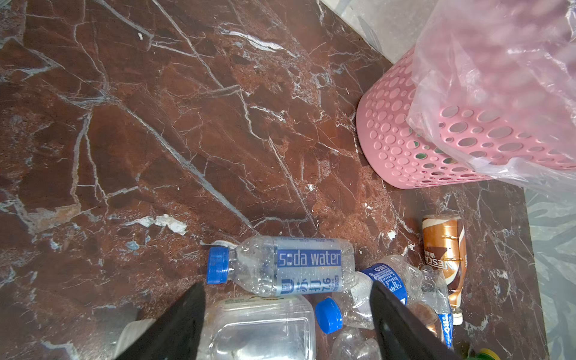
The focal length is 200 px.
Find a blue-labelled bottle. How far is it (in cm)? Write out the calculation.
Pixel: (274, 265)
Edge pixels: (208, 264), (354, 269)
Apparent size = sqrt((354 - 208)^2 + (269 - 264)^2) = 146 px
Actual size: about 15.6 cm
Depth = focal length * actual size / apparent size = 200 * 15.6 / 146 = 21.4 cm
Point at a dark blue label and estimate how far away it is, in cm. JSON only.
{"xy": [379, 271], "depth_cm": 26.5}
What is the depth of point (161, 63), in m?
0.247
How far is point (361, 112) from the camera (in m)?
0.351
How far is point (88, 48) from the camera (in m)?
0.218
